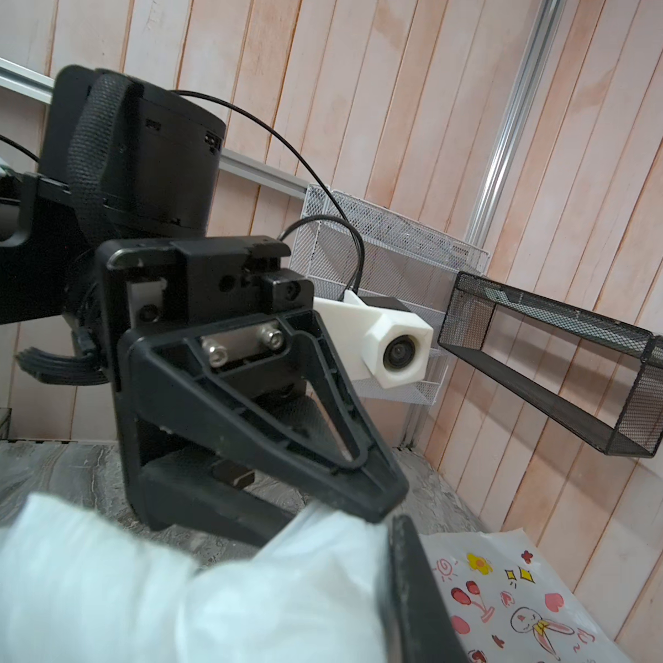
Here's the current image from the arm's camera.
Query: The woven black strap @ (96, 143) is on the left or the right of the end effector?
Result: Left for the woven black strap @ (96, 143).
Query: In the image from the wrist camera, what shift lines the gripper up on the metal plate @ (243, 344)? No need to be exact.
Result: Move the gripper 5 centimetres left and 2 centimetres up.
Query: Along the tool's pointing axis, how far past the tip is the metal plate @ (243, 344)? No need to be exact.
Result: About 5 centimetres along the axis.
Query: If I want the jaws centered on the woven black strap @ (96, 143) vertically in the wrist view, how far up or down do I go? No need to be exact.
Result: Approximately 8 centimetres up.
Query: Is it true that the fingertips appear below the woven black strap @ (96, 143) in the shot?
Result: Yes.
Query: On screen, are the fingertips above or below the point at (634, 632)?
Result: In the photo, the fingertips are above the point at (634, 632).
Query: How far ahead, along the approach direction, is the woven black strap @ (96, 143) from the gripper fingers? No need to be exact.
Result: 10 centimetres from the fingertips.
